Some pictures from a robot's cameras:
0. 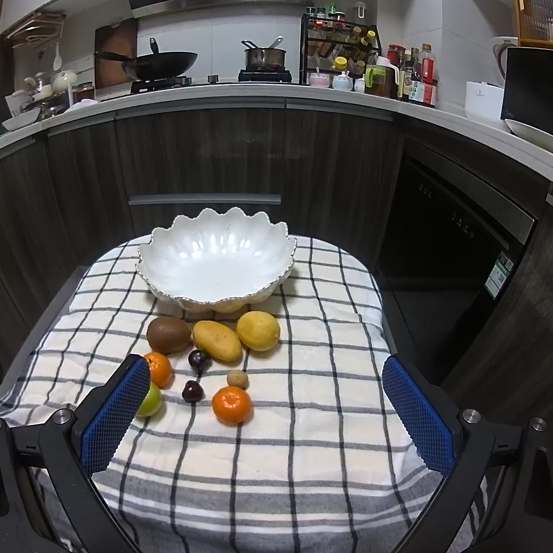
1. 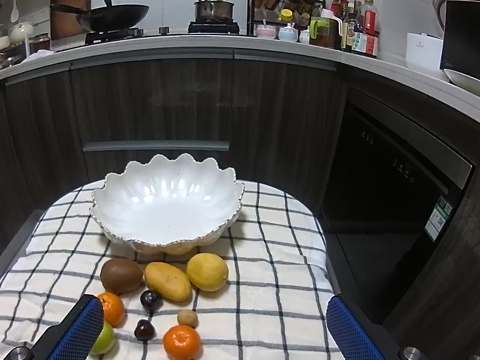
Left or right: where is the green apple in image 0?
Left
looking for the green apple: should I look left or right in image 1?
Left
